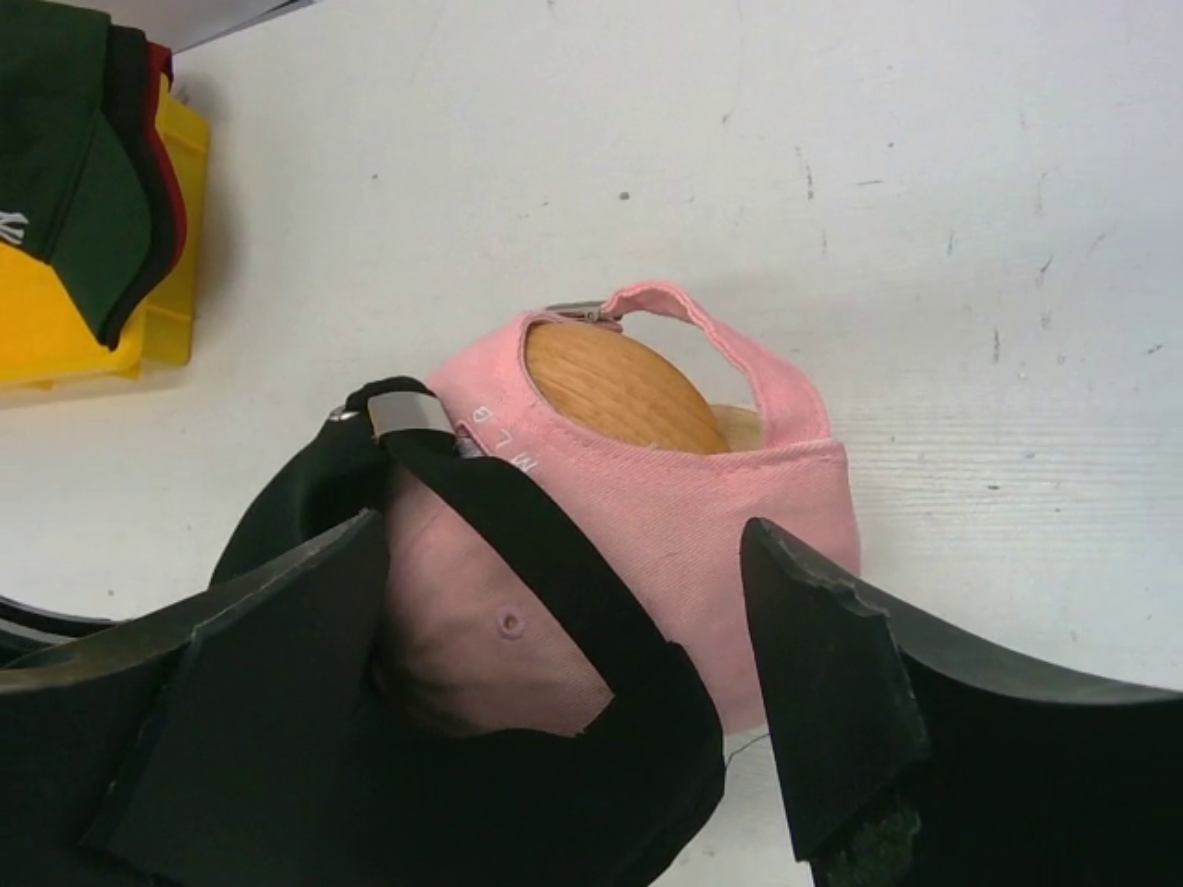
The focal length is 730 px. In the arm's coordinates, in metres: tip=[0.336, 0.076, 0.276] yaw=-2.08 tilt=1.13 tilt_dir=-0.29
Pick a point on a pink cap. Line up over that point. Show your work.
Pink cap: at (703, 499)
Where the gripper would land: (631, 546)
Offset right in the picture ≈ 0.017 m
Offset up in the picture ≈ 0.013 m
Picture right, in the arm's axes = (cos(yaw), sin(yaw)) = (cos(-2.08), sin(-2.08)) = (-0.487, -0.873)
Picture up, in the arm's axes = (-sin(yaw), cos(yaw)) = (0.873, -0.487)
Move = offset right × picture right + offset up × picture up = 0.017 × (-0.487, -0.873) + 0.013 × (0.873, -0.487) = (0.003, -0.021) m
Goal = tip + move = (0.336, 0.076) + (0.003, -0.021) = (0.339, 0.055) m
Distance to move = √(0.003² + (-0.021)²) = 0.021 m
Lined up already (within 0.02 m)? 0.021 ≥ 0.02, so no
